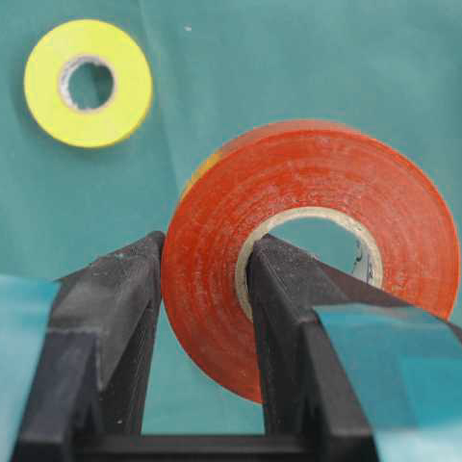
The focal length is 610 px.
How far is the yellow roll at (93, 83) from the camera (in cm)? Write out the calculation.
Real size ≈ 7.6 cm
Endpoints: (24, 83), (151, 83)
Size in pixels = 151 − 24 = 127 px
Distance from the camera = focal length × real size / size in pixels = 610 × 7.6 / 127 = 36.5 cm
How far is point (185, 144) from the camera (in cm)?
38.9
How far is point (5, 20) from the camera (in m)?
0.383
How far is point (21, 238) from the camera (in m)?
0.393
